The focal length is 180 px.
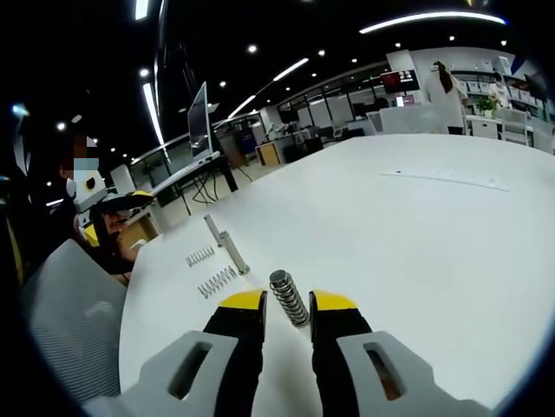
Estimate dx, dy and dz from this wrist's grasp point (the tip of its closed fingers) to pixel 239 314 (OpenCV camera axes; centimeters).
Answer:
(-2.6, -1.3, -4.8)

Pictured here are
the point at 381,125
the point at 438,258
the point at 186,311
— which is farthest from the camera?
the point at 381,125

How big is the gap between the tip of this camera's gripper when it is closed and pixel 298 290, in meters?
0.045

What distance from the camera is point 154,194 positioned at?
41.5 cm

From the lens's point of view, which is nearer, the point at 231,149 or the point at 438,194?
the point at 438,194

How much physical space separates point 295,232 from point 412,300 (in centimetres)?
18.5

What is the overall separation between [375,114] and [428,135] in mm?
1596

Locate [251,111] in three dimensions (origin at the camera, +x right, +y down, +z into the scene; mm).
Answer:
(-1020, -3049, 4907)

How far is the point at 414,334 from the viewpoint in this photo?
84 mm

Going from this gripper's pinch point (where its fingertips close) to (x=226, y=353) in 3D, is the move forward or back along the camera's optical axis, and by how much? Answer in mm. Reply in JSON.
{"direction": "back", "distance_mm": 76}

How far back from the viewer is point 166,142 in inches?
179.87

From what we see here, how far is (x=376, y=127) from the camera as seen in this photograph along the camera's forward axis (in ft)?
6.623

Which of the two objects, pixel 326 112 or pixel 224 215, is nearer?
pixel 224 215

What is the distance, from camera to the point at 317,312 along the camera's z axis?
0.080 m

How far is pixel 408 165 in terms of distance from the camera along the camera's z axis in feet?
1.160

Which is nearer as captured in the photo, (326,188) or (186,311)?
(186,311)

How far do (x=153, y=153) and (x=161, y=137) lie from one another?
61.8 cm

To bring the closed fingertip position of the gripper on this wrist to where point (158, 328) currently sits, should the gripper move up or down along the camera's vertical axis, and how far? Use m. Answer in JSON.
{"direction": "down", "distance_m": 0.082}

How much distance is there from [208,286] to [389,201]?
0.288 meters

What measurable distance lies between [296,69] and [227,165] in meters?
4.947

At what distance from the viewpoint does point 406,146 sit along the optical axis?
1.706 ft

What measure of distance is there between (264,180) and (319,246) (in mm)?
459

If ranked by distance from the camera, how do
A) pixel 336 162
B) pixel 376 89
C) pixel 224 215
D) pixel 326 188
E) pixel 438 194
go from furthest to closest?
pixel 376 89 > pixel 336 162 > pixel 224 215 > pixel 326 188 > pixel 438 194

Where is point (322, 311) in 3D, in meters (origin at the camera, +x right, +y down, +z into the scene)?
(0.018, 0.048, 0.080)

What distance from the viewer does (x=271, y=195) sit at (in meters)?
0.462

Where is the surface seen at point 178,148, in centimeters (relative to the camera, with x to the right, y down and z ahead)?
(-337.0, -203.5, 485.9)

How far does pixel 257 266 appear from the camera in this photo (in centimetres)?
22.2
